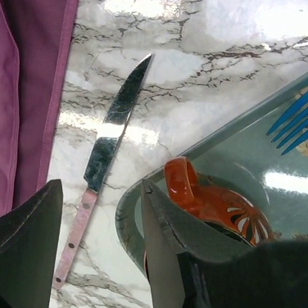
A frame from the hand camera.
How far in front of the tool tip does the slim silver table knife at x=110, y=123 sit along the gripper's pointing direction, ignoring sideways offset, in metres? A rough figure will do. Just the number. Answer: 0.09
